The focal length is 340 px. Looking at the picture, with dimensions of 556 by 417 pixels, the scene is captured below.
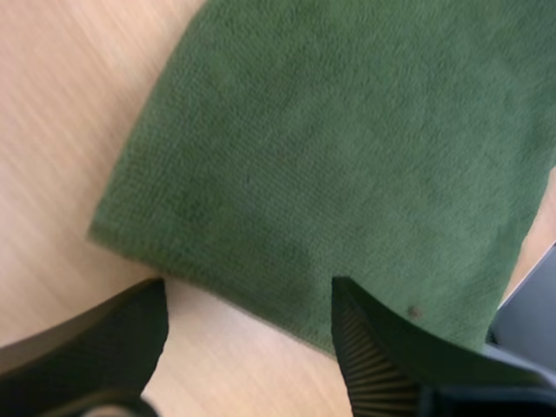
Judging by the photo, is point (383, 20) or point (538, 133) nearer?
point (383, 20)

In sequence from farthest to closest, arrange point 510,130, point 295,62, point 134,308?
point 510,130, point 295,62, point 134,308

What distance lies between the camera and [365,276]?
5.60 inches

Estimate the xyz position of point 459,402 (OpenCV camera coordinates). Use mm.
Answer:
(25, 28, 47)

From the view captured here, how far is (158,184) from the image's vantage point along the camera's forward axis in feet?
0.34

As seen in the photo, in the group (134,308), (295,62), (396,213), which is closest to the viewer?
(134,308)

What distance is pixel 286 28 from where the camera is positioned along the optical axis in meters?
0.12

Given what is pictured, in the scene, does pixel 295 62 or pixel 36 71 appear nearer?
pixel 36 71

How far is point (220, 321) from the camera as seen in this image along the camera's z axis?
0.13 metres

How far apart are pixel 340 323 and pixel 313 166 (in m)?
0.06

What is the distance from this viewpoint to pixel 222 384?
13.2 cm

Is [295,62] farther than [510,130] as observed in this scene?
No

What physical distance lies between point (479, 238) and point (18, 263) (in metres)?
0.19

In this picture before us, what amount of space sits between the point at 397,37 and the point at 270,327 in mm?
131

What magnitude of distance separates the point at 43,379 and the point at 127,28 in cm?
9.8

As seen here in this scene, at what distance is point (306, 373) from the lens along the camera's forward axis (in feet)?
0.49

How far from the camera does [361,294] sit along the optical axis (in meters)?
0.09

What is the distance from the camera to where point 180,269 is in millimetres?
109

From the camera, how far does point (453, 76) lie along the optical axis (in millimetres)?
156

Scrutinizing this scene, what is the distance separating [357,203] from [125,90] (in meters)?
0.09

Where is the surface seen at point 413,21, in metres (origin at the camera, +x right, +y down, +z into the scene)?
(0.055, -0.078, 0.141)

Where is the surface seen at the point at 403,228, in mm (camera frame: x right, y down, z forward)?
(53, 10, 150)
